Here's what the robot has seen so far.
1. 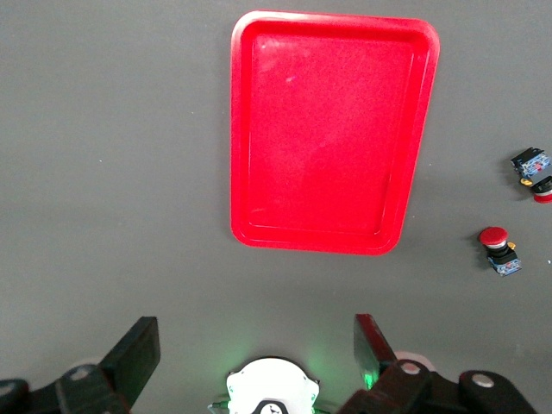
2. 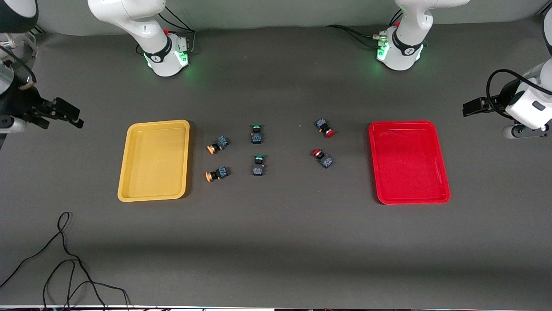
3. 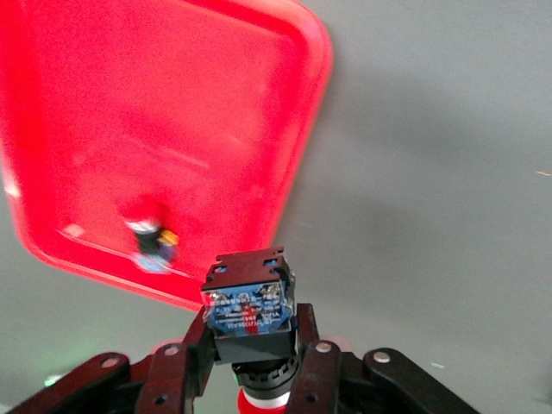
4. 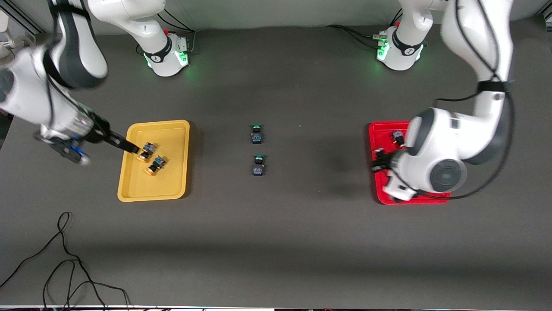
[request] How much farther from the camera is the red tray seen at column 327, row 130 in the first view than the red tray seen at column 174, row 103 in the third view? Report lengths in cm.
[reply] 19.6 centimeters
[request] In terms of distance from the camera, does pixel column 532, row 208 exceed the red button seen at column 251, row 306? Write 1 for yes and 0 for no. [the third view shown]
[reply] 1
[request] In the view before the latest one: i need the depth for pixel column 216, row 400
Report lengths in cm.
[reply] 54.9 centimeters
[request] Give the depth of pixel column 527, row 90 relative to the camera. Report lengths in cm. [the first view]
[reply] 45.2 centimeters
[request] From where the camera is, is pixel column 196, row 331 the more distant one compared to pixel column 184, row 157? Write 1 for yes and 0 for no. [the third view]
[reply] 0
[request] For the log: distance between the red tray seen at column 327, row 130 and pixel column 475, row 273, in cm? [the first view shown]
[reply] 35.3 centimeters
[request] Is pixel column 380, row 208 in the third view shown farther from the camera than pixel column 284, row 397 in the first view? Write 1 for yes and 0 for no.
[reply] 0
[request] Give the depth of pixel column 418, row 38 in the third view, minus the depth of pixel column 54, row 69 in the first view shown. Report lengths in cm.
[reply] -23.4 centimeters
